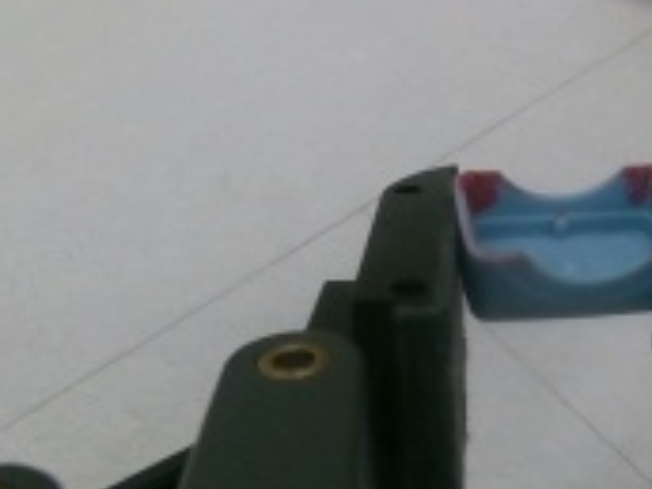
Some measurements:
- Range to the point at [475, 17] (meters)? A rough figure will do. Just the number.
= 0.24
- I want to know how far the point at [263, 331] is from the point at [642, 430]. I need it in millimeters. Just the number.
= 81
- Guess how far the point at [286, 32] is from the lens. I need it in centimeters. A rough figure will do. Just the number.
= 24
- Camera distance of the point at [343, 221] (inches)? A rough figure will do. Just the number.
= 8
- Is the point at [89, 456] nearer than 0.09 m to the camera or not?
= No
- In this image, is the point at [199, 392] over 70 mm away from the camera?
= Yes
